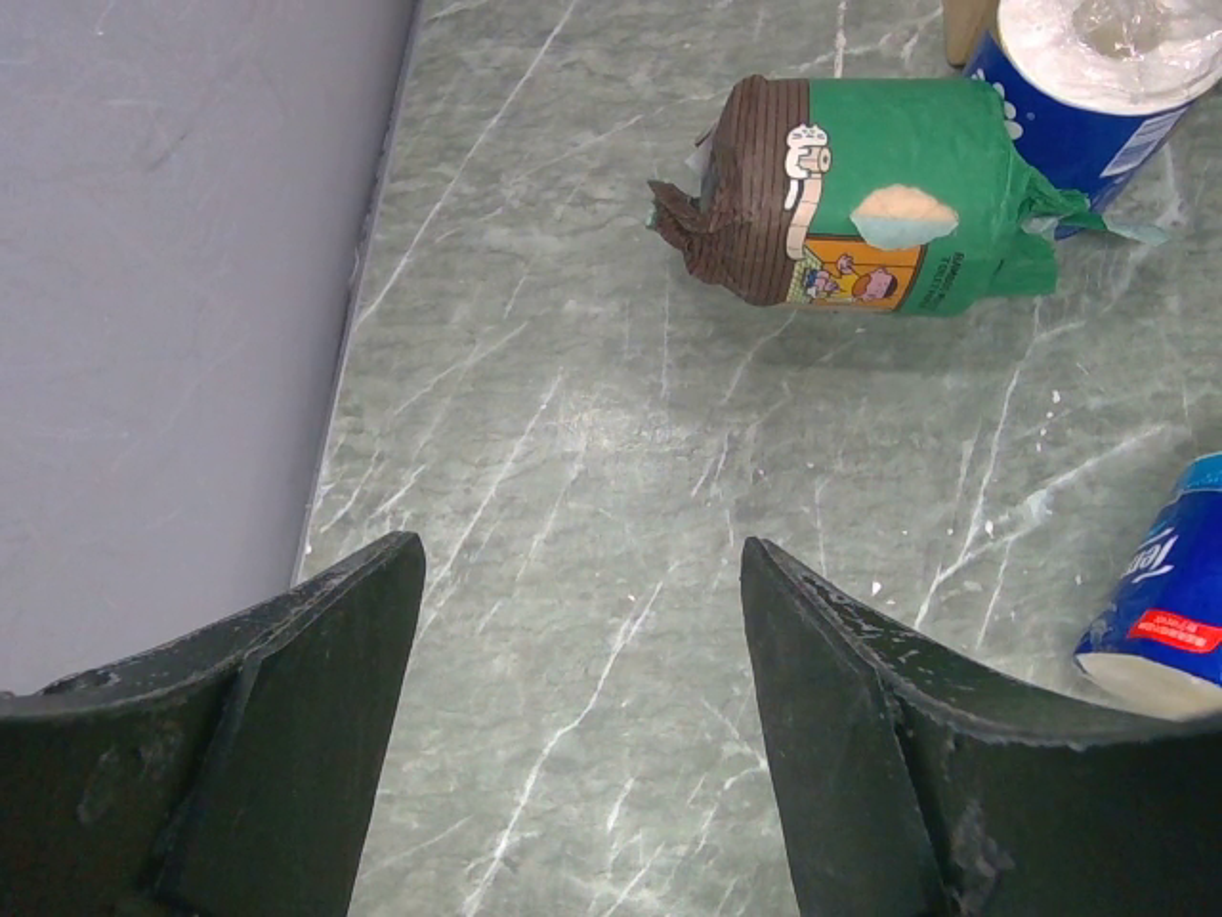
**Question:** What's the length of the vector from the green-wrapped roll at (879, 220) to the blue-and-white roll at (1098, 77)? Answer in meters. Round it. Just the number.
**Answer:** 0.12

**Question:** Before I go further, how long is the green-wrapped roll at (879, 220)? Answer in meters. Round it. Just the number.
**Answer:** 0.21

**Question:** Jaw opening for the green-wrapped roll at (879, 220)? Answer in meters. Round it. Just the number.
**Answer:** 0.11

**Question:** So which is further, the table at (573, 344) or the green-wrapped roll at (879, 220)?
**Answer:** table

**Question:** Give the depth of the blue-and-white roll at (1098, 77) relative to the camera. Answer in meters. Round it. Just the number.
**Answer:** 0.33

